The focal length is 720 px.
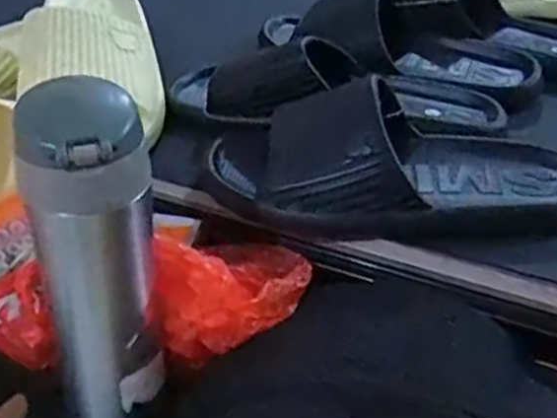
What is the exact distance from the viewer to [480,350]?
442mm

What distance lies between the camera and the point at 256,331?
0.440m

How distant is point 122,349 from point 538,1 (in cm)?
60.4

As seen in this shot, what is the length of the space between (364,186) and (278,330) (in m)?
0.111

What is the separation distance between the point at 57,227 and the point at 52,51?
0.695 feet

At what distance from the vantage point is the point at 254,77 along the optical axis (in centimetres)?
55.9

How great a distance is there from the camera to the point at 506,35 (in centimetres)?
71.9

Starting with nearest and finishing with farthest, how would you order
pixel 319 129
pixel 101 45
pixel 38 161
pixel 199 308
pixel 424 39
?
pixel 38 161 < pixel 199 308 < pixel 319 129 < pixel 101 45 < pixel 424 39

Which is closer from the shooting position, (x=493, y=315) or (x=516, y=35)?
(x=493, y=315)

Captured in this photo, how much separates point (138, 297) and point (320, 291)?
0.377ft

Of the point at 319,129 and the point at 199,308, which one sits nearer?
the point at 199,308

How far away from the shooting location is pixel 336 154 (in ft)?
1.550

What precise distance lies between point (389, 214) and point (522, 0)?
0.429 metres

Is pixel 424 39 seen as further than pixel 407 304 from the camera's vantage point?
Yes

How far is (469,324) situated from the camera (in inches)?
17.85

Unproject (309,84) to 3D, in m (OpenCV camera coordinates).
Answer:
(0.023, -0.095, 0.546)

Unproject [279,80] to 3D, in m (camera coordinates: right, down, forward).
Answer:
(0.001, -0.098, 0.552)

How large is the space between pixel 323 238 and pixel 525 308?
140 millimetres

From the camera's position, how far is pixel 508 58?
2.207 feet

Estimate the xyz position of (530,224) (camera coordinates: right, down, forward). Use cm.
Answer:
(17.0, 1.0, 47.3)

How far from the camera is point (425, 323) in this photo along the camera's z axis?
0.451 metres

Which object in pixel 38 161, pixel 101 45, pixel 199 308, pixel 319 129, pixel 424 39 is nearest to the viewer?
pixel 38 161

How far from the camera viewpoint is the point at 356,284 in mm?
477
